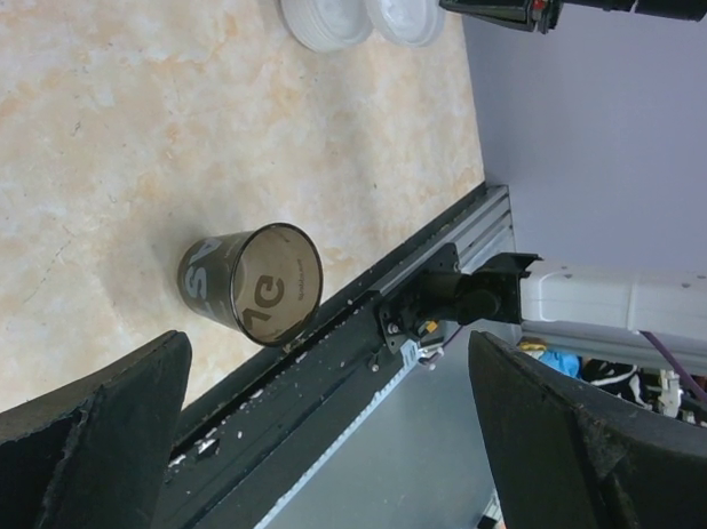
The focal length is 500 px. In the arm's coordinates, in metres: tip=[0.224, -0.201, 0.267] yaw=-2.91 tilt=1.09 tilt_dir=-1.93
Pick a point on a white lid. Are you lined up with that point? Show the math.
White lid: at (420, 29)
Spot straight below the gripper: (41, 292)
Offset right in the image ~ 0.268 m
Offset up in the image ~ 0.225 m
Image right, in the arm's axes = (cos(yaw), sin(yaw)) = (cos(-2.91), sin(-2.91)) = (-0.973, -0.230)
Image up, in the arm's axes = (-sin(yaw), cos(yaw)) = (0.230, -0.973)
Move = offset right * image right + offset up * image up = 0.268 * (-0.973, -0.230) + 0.225 * (0.230, -0.973) = (-0.209, -0.281) m
Target = tip + move = (0.224, -0.201) + (-0.209, -0.281) = (0.015, -0.482) m
Distance to move = sqrt((-0.209)**2 + (-0.281)**2) = 0.350 m
Lined up (within 0.02 m)? 0.350 >= 0.02, so no
